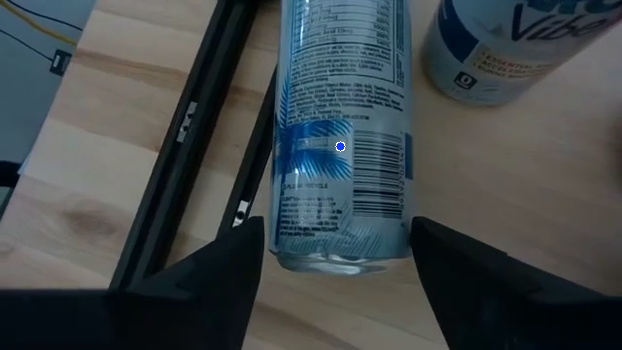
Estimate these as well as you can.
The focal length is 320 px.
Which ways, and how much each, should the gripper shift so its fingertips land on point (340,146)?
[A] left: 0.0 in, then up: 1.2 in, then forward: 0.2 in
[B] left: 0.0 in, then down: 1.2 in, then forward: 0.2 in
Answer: [A] left: 0.0 in, then up: 1.2 in, then forward: 0.2 in
